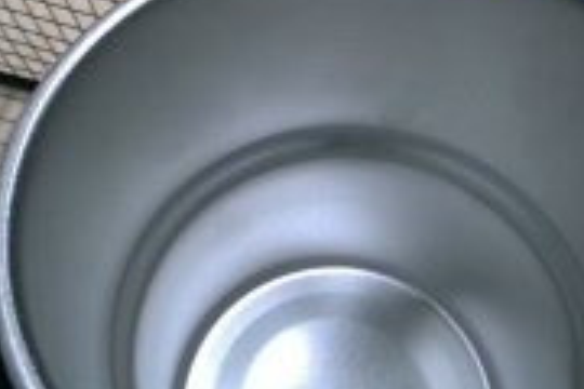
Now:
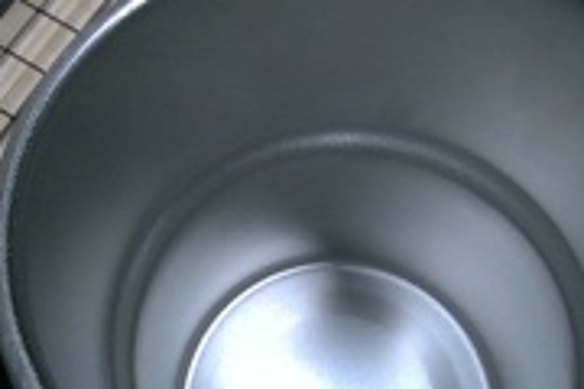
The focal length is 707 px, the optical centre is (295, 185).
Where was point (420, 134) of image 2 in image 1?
moved
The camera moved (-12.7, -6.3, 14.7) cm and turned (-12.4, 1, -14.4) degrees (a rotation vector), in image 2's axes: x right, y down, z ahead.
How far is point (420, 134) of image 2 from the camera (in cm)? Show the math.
Same point in image 1: it moved, so can't triangulate
Depth ≈ 9.8 cm
